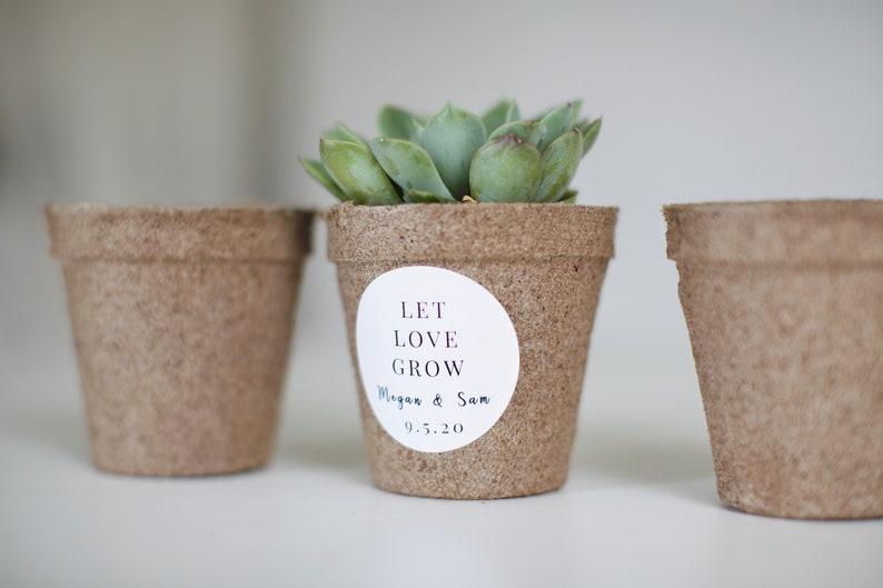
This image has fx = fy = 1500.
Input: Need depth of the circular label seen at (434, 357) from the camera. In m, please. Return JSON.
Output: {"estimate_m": 0.314}
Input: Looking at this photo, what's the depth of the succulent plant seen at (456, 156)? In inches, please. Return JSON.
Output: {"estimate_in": 12.5}
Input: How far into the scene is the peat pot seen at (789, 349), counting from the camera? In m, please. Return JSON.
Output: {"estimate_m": 0.291}
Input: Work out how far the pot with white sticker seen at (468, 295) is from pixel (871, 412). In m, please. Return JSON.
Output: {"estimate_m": 0.083}
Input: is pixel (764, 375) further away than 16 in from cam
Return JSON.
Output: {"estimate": false}
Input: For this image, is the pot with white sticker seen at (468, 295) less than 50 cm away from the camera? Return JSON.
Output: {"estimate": true}
